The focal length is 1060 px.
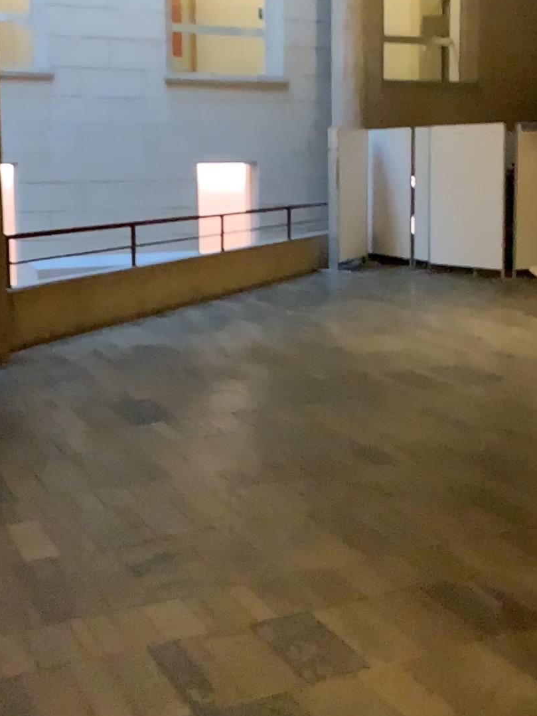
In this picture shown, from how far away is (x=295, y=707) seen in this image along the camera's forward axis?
300 cm

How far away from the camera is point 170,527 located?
172 inches

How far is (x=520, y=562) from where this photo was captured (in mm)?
3949

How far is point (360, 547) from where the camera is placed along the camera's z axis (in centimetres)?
412

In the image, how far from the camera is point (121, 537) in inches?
169

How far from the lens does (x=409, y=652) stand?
3281 mm

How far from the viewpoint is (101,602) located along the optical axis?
369cm
